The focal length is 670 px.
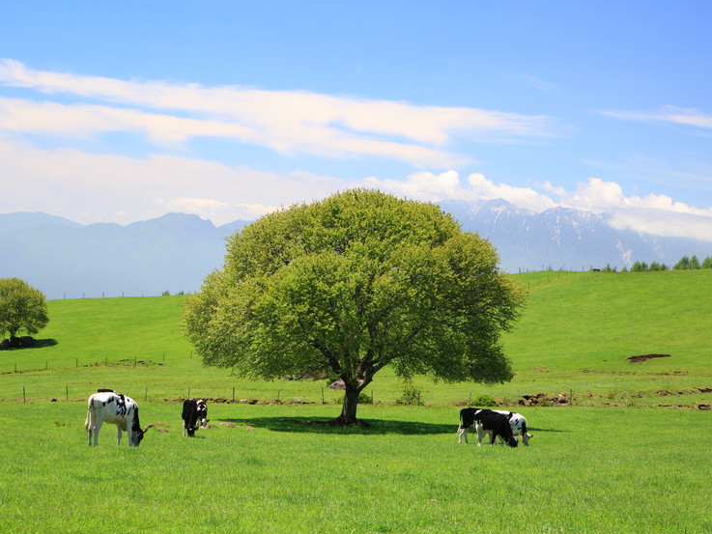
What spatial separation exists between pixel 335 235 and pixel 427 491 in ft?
102

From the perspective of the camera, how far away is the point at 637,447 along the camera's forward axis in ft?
120

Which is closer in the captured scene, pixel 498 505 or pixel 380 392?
pixel 498 505

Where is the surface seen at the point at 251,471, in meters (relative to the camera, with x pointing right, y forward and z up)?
(-3.40, 21.73, -6.67)

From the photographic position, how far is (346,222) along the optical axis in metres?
50.4

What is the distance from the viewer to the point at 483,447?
33.9m

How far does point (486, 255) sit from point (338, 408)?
23.1 m

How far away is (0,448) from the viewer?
83.6 feet

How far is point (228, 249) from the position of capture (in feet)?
177

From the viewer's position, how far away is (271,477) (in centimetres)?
2081

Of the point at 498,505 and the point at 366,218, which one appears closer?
the point at 498,505

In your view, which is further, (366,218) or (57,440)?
(366,218)

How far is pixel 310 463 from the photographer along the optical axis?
24.6m

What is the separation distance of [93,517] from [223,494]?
376cm

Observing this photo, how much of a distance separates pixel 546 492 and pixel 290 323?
87.6 feet

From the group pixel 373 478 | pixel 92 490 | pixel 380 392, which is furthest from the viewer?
pixel 380 392

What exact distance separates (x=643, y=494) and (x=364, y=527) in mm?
9348

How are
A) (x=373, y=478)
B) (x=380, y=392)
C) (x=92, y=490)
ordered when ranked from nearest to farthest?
1. (x=92, y=490)
2. (x=373, y=478)
3. (x=380, y=392)

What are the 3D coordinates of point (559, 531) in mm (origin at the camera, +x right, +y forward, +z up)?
(4611, 15257, -5995)

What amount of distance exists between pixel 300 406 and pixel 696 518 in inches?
1980

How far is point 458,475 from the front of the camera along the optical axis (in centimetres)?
2231

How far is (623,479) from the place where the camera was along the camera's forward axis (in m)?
22.4

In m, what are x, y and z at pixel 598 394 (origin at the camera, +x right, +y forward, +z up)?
(25.04, 69.79, -13.19)
